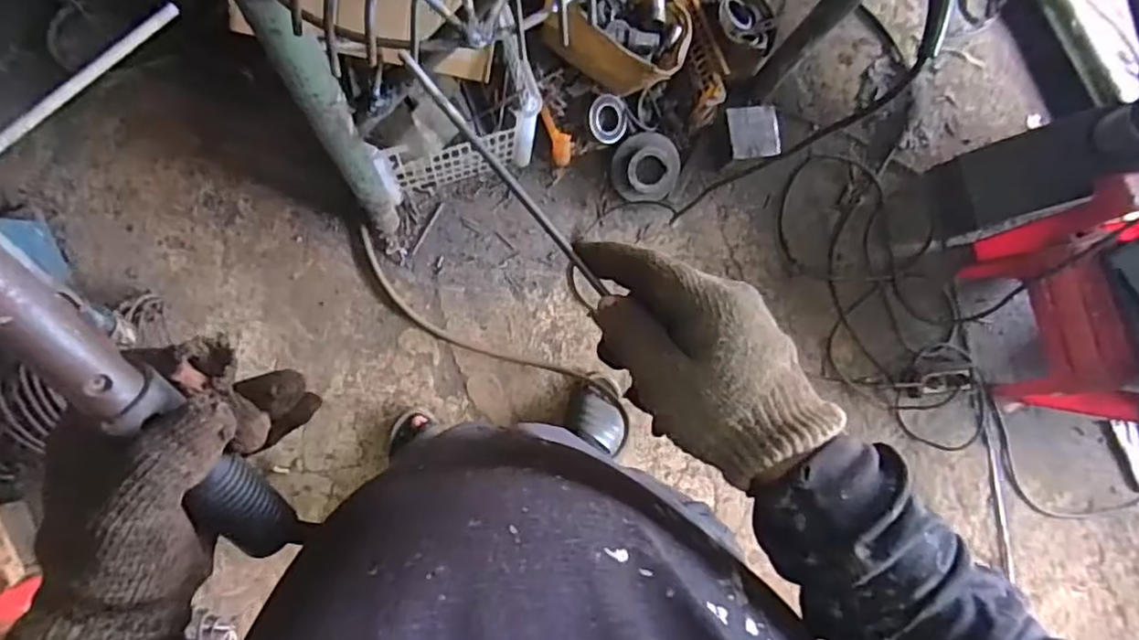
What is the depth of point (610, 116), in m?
1.25
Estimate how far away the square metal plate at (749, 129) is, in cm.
127.4
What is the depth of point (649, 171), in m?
1.27
